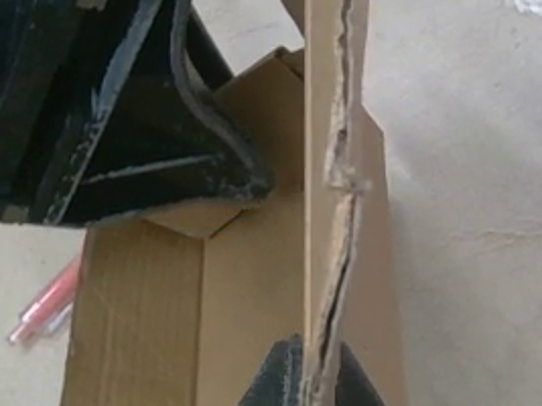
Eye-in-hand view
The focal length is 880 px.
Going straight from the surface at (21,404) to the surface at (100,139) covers 0.16 m.
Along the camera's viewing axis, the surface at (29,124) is 0.23 m out.
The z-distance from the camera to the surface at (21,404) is 0.37 m.
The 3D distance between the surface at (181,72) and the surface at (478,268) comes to 0.13 m.
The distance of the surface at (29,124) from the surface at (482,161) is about 0.17 m.
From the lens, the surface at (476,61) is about 0.34 m away.
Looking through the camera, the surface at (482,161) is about 0.32 m away.
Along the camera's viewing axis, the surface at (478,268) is 0.31 m out.
